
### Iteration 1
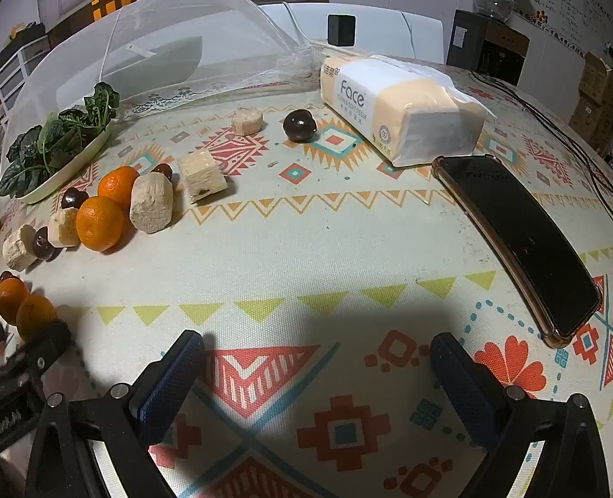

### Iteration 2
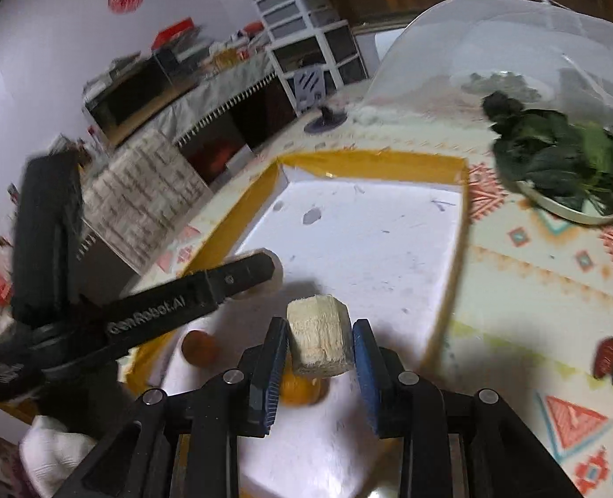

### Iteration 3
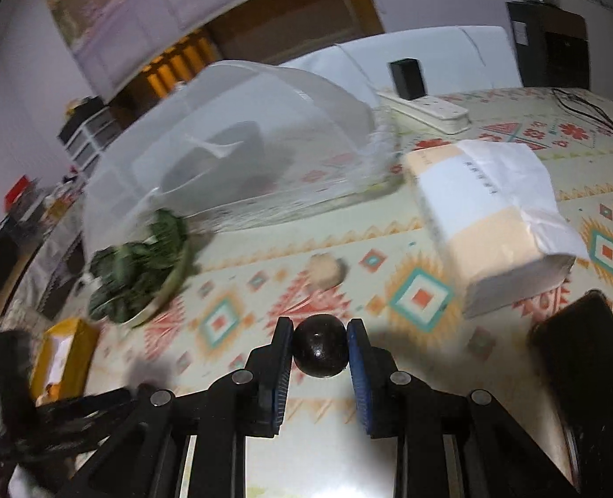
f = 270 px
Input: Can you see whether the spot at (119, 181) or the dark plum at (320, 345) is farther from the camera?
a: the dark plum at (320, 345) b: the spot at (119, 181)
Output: b
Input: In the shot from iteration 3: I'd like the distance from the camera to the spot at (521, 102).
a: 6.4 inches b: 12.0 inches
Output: b
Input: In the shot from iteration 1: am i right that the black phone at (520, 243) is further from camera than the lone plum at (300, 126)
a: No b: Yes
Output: a
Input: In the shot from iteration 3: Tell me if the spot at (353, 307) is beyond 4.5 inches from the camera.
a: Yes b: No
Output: a
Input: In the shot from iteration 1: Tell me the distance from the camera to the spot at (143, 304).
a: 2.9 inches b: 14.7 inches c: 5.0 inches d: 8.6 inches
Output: c
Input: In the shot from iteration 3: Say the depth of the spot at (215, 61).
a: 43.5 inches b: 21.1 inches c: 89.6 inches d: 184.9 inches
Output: a
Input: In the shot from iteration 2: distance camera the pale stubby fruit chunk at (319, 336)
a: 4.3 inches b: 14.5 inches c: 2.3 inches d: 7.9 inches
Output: a
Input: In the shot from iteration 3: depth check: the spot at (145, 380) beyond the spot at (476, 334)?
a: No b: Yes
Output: b
